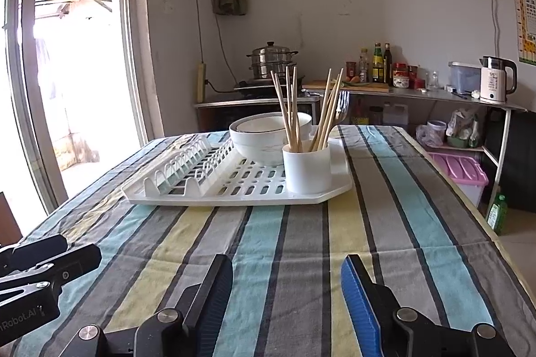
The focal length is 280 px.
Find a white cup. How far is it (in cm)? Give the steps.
Pixel: (307, 171)
Edges: (284, 169), (331, 169)
Size in pixels = 331 - 284 = 47 px
Actual size ≈ 6.4 cm
Distance = focal length * actual size / size in pixels = 280 * 6.4 / 47 = 38.1 cm
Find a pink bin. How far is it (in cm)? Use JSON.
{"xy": [463, 169], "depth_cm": 132.2}
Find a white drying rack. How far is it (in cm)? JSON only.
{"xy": [250, 185], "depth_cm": 43.8}
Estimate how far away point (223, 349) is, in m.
0.192
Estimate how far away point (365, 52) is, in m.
1.517
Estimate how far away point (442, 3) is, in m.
1.217
